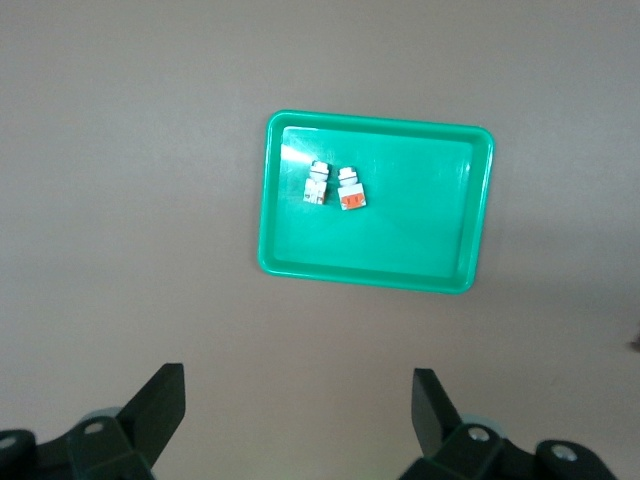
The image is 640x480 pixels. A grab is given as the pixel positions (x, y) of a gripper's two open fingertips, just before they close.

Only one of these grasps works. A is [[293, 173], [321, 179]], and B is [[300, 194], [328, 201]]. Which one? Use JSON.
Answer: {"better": "B", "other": "finger_hits_object"}

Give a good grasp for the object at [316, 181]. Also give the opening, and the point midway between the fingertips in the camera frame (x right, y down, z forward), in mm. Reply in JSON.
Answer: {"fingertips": [[302, 179], [333, 186]], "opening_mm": 49, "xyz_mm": [-8, -95, 597]}

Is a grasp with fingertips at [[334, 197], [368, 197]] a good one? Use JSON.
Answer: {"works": true}

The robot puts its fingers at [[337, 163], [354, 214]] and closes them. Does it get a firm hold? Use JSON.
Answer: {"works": true}

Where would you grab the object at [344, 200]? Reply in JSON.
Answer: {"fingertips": [[332, 190], [368, 185]]}

